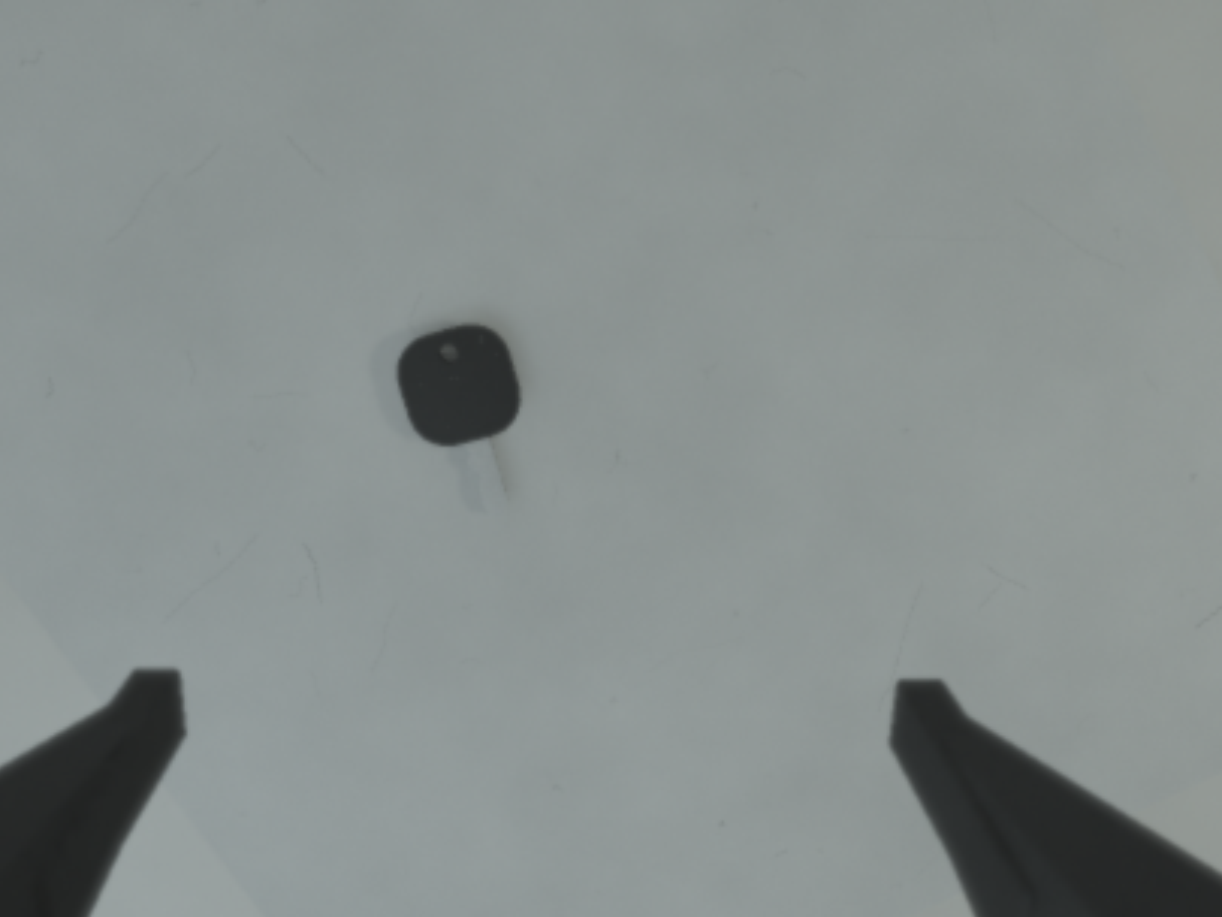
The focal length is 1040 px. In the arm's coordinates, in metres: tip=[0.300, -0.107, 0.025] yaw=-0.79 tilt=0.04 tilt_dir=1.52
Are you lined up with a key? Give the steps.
Key: at (463, 396)
Where the gripper would land: (558, 414)
Offset right in the picture ≈ -0.021 m
Offset up in the picture ≈ 0.005 m
Picture right, in the arm's axes = (cos(yaw), sin(yaw)) = (cos(-0.79), sin(-0.79)) = (0.704, -0.710)
Picture up, in the arm's axes = (-sin(yaw), cos(yaw)) = (0.710, 0.704)
Move = offset right × picture right + offset up × picture up = -0.021 × (0.704, -0.710) + 0.005 × (0.710, 0.704) = (-0.011, 0.018) m
Target = tip + move = (0.300, -0.107) + (-0.011, 0.018) = (0.289, -0.089) m
Length of the move = √((-0.011)² + 0.018²) = 0.021 m
Lined up (within 0.02 m)? 0.021 ≥ 0.02, so no
